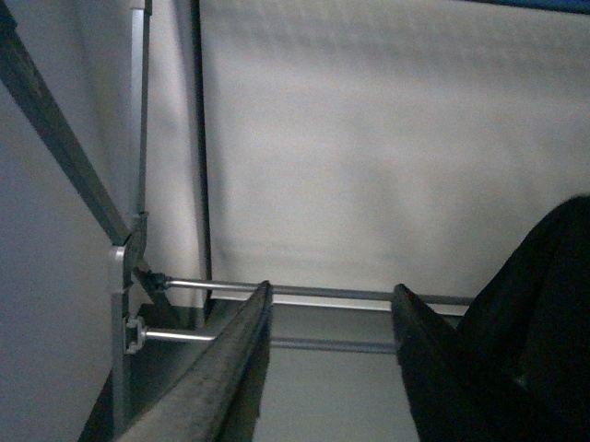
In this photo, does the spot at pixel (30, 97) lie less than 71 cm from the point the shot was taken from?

Yes

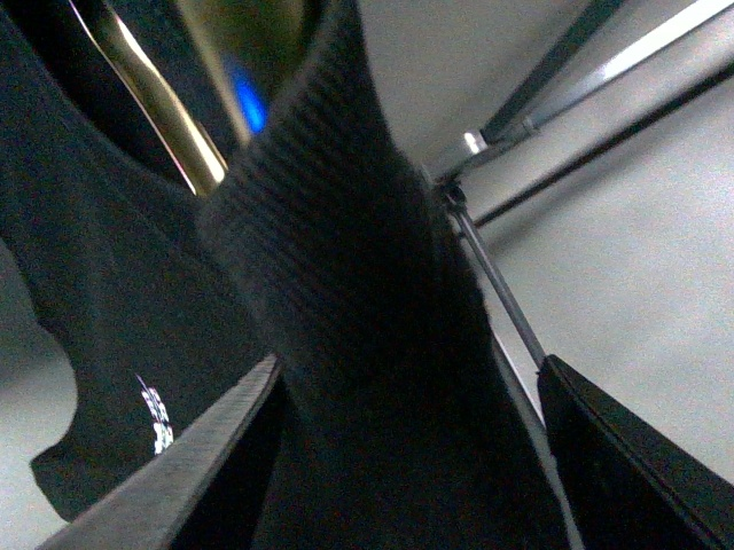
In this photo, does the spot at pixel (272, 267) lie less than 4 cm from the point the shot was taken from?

No

